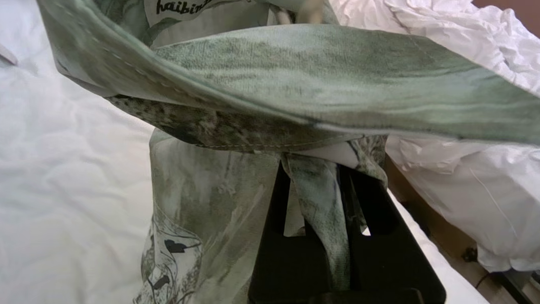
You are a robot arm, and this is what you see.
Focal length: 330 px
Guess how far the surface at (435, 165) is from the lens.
955 millimetres.
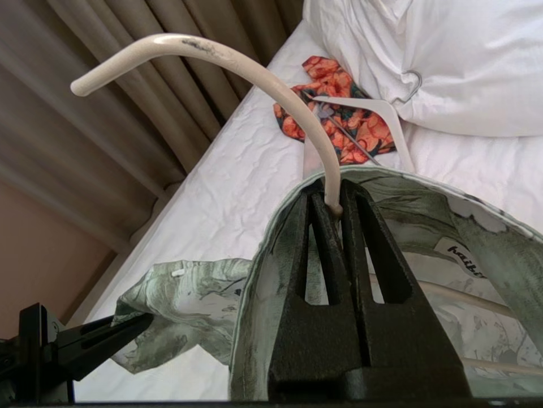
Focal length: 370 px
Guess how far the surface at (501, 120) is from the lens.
785 millimetres.
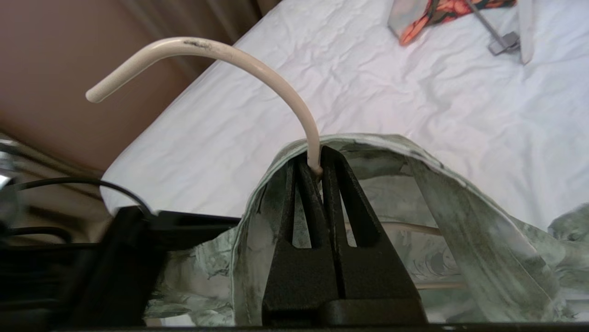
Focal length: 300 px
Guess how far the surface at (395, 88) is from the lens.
636 millimetres.
